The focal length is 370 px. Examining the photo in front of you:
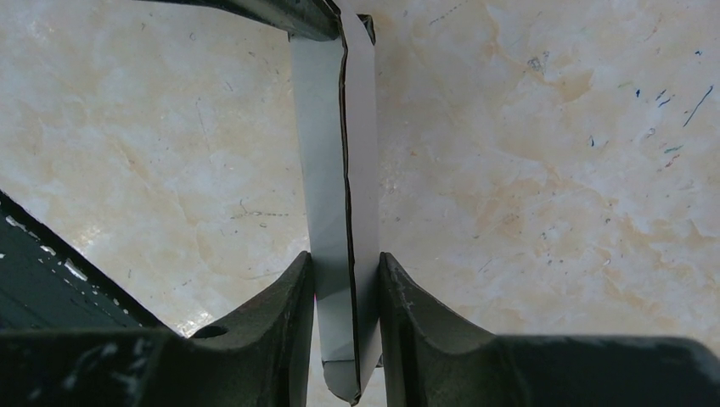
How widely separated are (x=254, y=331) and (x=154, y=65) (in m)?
0.165

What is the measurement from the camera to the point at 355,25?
10.9cm

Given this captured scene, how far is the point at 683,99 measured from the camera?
0.671ft

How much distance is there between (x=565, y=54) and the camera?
0.192 m

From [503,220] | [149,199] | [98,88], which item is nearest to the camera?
[98,88]

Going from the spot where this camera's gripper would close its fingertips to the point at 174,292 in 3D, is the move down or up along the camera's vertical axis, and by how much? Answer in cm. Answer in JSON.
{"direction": "down", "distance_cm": 3.2}

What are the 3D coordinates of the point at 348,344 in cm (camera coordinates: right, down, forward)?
(-0.4, 4.9, 12.9)

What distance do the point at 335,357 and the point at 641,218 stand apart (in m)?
0.214

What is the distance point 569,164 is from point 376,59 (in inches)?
4.99

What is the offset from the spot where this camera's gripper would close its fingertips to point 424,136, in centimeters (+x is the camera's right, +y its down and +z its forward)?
(3.9, -5.9, 5.2)

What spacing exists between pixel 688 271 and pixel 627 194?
3.20 inches

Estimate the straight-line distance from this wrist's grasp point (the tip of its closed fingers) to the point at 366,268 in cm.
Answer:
2.4

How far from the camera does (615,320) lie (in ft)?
0.836

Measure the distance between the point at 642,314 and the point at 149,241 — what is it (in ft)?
1.073

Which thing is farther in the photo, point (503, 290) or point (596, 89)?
point (503, 290)

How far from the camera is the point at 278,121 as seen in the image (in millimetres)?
193

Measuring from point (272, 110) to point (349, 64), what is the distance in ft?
0.311

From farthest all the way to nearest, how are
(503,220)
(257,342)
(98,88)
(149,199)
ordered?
(503,220), (149,199), (98,88), (257,342)

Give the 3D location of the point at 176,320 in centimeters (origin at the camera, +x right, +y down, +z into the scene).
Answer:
(-11.5, 7.2, 22.8)

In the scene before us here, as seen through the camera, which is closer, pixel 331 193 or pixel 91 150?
pixel 331 193

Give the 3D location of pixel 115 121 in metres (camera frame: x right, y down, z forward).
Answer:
(-0.126, -0.043, 0.186)

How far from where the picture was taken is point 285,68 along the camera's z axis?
18.4 centimetres

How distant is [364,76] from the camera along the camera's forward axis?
0.115 metres

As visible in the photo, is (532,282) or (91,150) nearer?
(91,150)

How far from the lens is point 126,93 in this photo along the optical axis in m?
0.182

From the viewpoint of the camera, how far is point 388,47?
184 millimetres

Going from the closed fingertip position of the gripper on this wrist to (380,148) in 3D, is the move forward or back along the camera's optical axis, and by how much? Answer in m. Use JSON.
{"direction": "forward", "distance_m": 0.053}
